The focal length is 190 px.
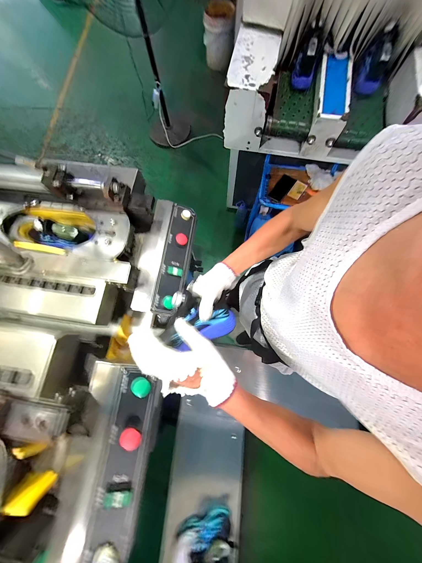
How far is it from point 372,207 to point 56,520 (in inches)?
31.24

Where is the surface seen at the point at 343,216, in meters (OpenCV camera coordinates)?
(0.163, -0.080, 0.235)

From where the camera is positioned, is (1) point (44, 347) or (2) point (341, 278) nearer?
(2) point (341, 278)

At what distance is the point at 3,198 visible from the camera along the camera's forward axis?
0.657 m

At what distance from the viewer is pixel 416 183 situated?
0.545 feet

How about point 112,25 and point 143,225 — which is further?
point 112,25

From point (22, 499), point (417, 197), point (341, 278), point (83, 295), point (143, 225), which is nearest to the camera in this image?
point (417, 197)

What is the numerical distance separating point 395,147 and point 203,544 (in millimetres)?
977

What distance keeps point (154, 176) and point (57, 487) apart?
6.724 ft

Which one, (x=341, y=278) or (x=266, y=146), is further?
(x=266, y=146)

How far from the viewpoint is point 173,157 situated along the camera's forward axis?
199.4 centimetres

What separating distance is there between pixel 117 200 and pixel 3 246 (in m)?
0.281

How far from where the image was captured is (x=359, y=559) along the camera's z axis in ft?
2.217

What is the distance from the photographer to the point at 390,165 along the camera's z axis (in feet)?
0.599

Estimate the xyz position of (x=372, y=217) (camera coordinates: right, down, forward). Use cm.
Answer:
(16.6, -6.5, 19.7)

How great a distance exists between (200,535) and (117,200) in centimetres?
103.2

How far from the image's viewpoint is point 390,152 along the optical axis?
0.184 meters

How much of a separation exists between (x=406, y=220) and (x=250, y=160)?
151.5 cm

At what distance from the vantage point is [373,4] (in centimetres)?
60.5

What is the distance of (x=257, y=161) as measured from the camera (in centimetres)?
143.9

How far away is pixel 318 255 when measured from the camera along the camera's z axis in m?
0.265

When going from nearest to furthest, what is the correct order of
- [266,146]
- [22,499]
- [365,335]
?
1. [365,335]
2. [22,499]
3. [266,146]

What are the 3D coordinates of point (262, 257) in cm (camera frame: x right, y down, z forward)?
(12.3, -5.7, 46.0)
